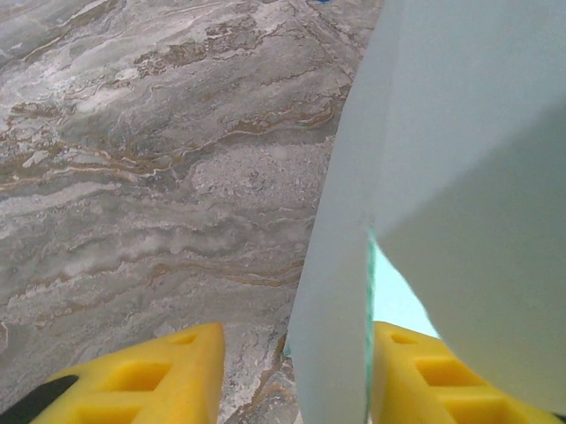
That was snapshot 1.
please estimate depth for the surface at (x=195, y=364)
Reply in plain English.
Depth: 7.0 cm.
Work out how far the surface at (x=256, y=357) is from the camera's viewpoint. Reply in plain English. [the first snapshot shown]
The depth is 18.2 cm.
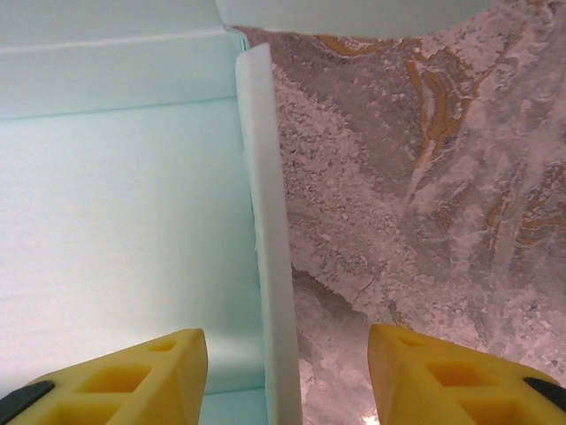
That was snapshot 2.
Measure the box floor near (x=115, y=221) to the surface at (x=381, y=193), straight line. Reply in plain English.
Estimated: 8.9 cm.
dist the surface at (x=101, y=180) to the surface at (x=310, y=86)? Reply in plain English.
It comes to 7.5 cm.
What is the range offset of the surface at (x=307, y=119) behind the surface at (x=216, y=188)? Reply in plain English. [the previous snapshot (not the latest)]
About 4.0 cm further away.
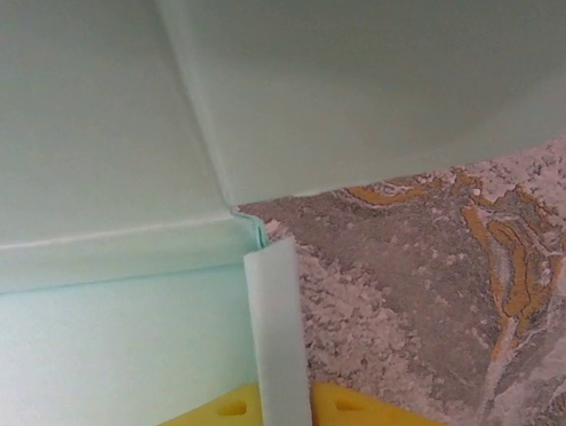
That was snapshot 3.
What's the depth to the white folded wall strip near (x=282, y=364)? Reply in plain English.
I'd say 6.2 cm.
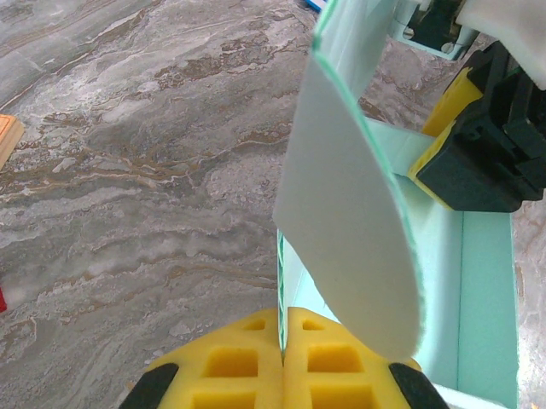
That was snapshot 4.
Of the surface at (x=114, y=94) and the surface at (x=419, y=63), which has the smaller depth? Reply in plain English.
The surface at (x=114, y=94), by the look of it.
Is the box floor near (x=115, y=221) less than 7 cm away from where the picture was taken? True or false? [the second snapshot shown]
False.
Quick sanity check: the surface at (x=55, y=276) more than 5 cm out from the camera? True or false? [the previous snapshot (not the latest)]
True.
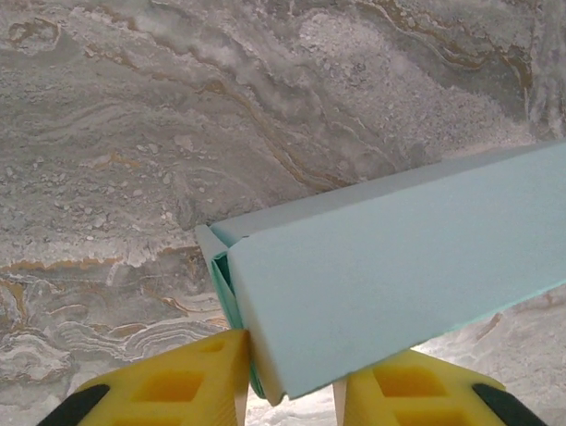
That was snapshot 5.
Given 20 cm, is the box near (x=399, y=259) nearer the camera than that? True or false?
True.
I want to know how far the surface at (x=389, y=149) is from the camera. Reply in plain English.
It's 21.9 cm away.
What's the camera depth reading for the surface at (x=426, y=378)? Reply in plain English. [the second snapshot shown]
Its depth is about 6.4 cm.
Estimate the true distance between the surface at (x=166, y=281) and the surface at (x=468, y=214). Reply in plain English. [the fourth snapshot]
Somewhere around 20.3 cm.
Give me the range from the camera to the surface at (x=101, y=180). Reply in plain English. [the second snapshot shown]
I'd estimate 11.2 cm.
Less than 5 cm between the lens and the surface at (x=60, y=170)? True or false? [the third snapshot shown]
False.
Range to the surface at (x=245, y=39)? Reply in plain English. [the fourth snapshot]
Looks like 32.4 cm.
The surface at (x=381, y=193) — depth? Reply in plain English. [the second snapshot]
Roughly 11.7 cm from the viewpoint.
